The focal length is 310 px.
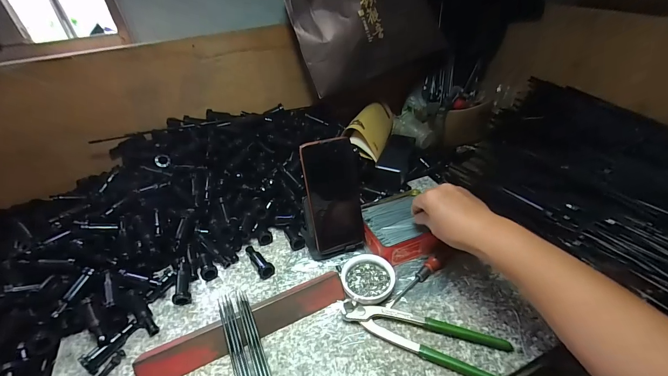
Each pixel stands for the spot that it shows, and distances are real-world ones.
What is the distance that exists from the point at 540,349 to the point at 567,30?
60.6cm

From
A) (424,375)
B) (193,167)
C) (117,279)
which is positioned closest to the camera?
(424,375)

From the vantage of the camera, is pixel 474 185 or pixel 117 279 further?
pixel 474 185

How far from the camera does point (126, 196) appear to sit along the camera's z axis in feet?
1.71

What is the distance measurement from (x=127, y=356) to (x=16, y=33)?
2.002 ft

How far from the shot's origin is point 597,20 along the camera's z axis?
0.57 meters

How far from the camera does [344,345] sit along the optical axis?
0.38 meters

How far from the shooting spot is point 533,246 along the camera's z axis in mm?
318

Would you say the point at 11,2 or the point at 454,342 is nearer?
the point at 454,342

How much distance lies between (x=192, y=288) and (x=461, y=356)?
0.38 metres

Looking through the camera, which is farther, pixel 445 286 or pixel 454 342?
pixel 445 286

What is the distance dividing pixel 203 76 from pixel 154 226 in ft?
0.99

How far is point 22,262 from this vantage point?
0.43 meters

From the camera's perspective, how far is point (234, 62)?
2.031 feet

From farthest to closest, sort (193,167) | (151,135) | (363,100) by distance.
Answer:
(363,100)
(151,135)
(193,167)

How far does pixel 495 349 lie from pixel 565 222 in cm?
27.5

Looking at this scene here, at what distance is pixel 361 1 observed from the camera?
579 mm

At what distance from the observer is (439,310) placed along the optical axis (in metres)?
0.41

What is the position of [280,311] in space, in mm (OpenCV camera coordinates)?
(-70, 162, 408)

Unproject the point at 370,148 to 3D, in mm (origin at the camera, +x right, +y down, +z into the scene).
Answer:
(73, -77, 613)

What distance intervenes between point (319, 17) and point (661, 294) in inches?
26.24

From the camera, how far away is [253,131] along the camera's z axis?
61.2 cm

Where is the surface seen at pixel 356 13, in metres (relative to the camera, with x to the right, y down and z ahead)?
(0.042, -0.325, 0.578)
